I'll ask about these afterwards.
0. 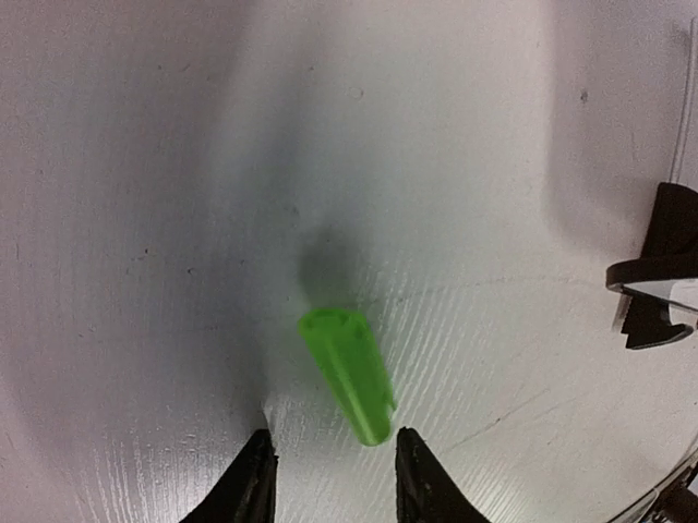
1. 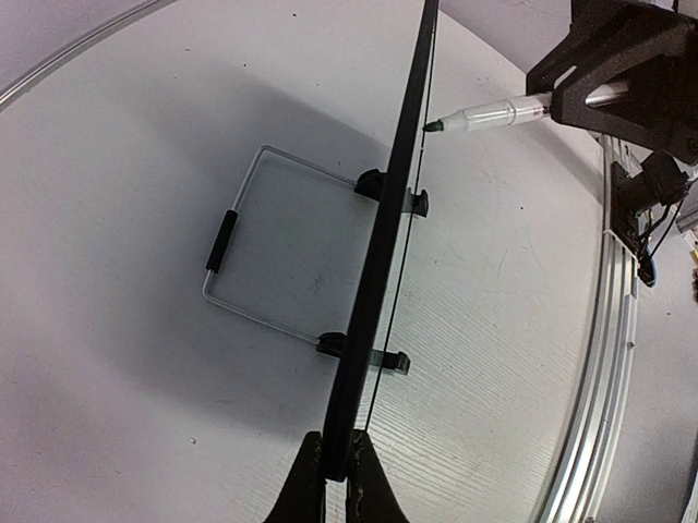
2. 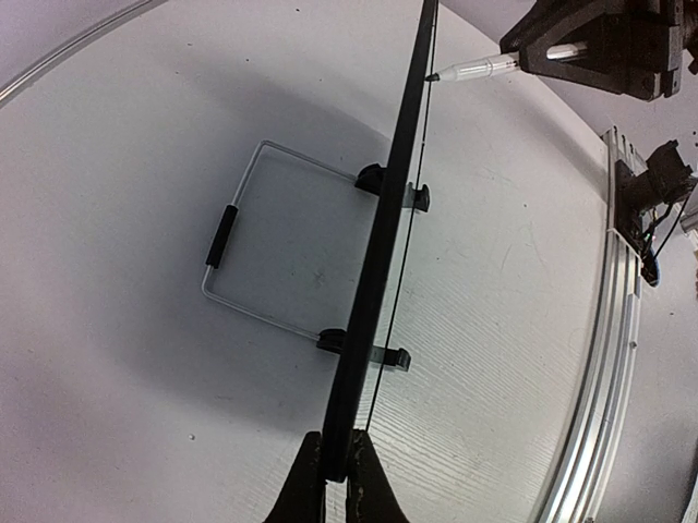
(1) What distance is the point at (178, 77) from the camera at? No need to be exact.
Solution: 340 millimetres
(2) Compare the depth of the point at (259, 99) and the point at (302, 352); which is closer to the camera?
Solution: the point at (302, 352)
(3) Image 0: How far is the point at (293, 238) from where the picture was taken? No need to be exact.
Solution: 82 millimetres
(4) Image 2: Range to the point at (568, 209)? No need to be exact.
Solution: 459 millimetres
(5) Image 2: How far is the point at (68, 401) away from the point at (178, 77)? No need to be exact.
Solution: 326 millimetres
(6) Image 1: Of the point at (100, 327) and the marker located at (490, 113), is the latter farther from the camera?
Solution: no
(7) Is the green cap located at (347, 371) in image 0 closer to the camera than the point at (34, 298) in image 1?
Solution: yes
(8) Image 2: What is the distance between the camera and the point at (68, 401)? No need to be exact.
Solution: 207 millimetres
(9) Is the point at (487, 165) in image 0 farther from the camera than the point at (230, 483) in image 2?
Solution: no
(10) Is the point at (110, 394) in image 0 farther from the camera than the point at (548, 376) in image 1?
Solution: no
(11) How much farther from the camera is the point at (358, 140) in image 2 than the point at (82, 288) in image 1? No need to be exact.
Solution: 135 millimetres
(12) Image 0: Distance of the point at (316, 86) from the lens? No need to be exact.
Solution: 74 millimetres
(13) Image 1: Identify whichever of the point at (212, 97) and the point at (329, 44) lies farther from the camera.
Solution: the point at (329, 44)
